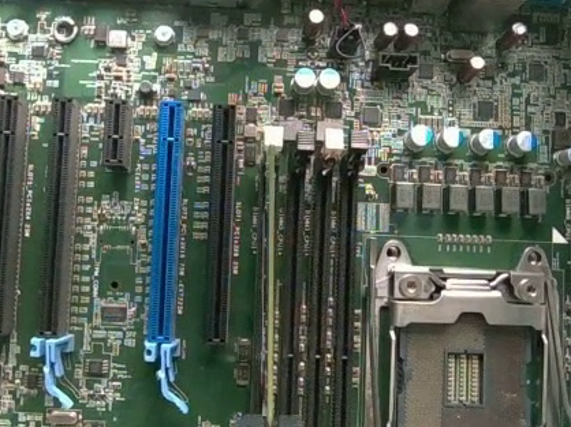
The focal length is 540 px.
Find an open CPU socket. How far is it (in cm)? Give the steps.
Pixel: (465, 369)
Edge pixels: (364, 373), (565, 383)
Apparent size = sqrt((565 - 364)**2 + (383 - 373)**2) = 201 px
Actual size ~ 7.8 cm
Depth = focal length * actual size / apparent size = 540 * 7.8 / 201 = 21.0 cm
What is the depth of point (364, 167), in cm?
21.2
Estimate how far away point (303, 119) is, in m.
0.213
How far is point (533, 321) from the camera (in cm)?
20.3
